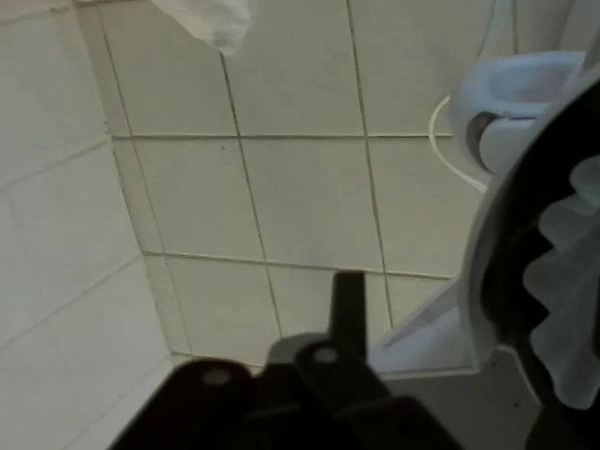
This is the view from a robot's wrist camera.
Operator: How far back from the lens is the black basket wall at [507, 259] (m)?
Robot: 0.179
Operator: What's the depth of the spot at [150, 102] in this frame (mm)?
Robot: 589
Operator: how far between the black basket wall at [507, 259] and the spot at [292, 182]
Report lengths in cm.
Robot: 38.1
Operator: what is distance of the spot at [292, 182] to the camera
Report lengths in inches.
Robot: 21.8
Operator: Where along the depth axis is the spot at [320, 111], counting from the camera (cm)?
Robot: 51.3
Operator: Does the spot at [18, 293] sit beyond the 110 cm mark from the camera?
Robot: No
